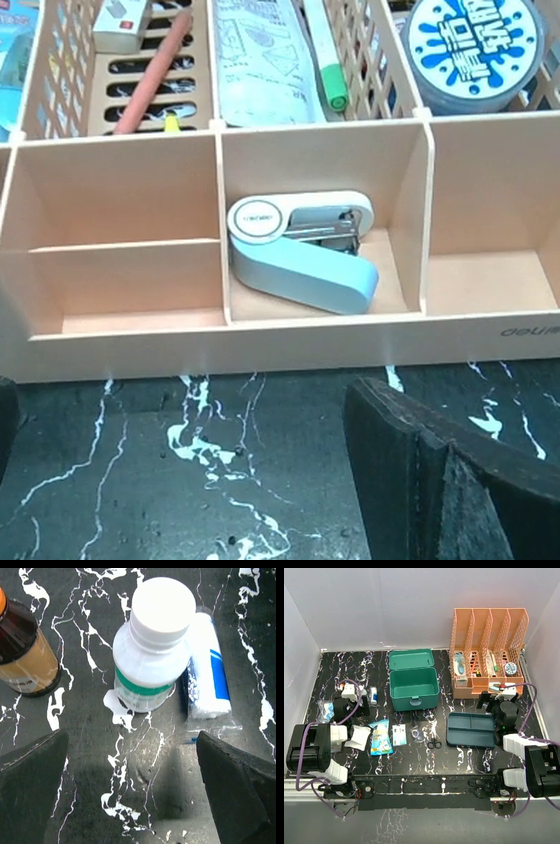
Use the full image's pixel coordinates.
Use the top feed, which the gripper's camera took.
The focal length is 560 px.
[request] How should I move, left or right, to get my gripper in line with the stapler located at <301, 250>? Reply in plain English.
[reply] From the hand's current position, the stapler located at <301, 250> is to the right.
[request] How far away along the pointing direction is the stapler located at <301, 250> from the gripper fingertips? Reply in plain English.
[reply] Projected onto the approach axis, the distance from the fingertips to the stapler located at <301, 250> comes to 8.8 cm.
